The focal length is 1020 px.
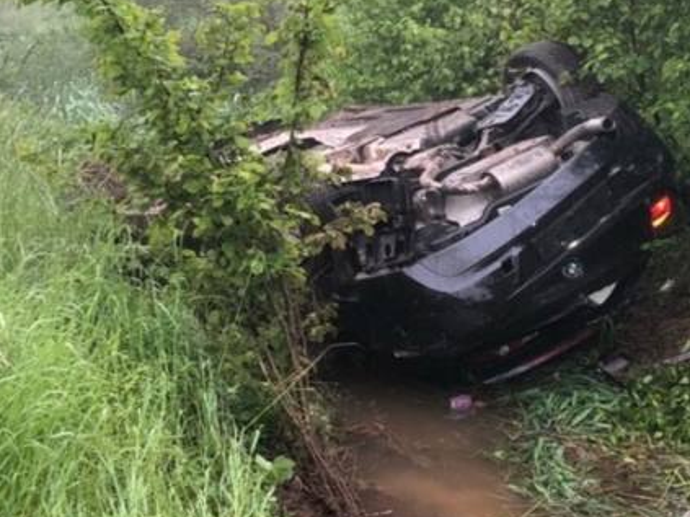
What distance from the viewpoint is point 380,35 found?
7.79m

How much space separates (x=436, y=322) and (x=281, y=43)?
1.54 meters

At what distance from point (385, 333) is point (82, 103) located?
5406 millimetres

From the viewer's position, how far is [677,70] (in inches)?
195

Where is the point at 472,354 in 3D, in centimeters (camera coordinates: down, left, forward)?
(46, -61, 487)

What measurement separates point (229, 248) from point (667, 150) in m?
2.55

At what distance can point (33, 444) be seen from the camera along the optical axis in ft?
8.88

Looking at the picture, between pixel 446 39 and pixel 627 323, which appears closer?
pixel 627 323

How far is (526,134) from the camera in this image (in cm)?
568

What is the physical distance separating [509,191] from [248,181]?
180 centimetres

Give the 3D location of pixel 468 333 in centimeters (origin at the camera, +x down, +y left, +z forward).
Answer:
(35, -57, 467)

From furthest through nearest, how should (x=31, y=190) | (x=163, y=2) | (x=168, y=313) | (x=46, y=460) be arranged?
(x=163, y=2)
(x=31, y=190)
(x=168, y=313)
(x=46, y=460)

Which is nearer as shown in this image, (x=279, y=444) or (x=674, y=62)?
(x=279, y=444)

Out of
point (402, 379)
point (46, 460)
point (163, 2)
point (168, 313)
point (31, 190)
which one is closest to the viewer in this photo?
point (46, 460)

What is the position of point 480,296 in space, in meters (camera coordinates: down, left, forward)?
(0.17, -0.62, 4.60)

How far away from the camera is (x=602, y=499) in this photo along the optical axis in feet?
13.2

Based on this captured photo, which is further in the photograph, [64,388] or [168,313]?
[168,313]

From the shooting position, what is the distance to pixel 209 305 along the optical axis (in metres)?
3.94

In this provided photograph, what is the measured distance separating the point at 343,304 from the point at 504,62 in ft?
7.88

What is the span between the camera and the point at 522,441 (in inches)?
183

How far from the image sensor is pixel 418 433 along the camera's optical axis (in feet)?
15.9

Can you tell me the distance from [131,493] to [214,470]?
2.09 ft

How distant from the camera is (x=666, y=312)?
5.55 metres
